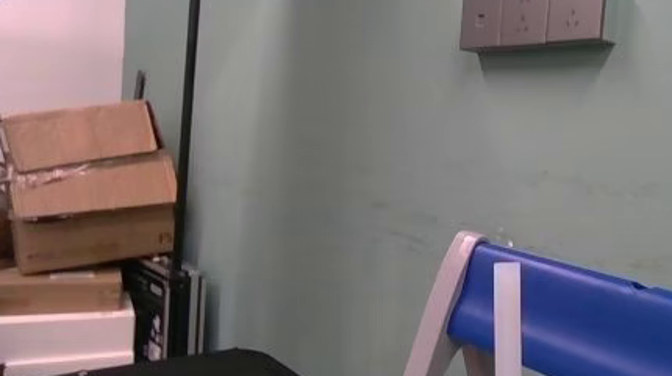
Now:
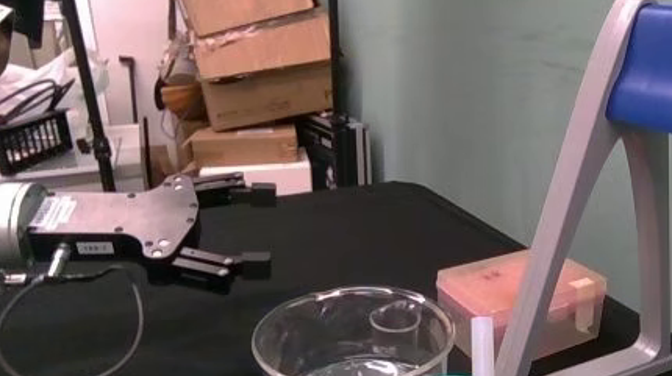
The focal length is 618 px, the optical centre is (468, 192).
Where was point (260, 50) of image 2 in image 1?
[90, 190]
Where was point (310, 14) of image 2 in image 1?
[152, 157]
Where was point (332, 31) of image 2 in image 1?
[179, 178]
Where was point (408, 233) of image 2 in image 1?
out of view
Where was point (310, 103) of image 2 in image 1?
[141, 246]
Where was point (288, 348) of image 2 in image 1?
out of view
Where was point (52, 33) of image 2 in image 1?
out of view
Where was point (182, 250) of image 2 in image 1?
out of view
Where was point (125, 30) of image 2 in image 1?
out of view
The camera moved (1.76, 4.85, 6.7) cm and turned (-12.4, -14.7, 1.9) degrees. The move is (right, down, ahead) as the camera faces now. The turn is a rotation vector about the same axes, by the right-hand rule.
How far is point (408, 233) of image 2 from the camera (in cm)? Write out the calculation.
Match in image 1: out of view, so can't triangulate
Depth ~ 73.0 cm
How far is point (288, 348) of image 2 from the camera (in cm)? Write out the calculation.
Match in image 1: out of view, so can't triangulate
Depth ~ 31.0 cm
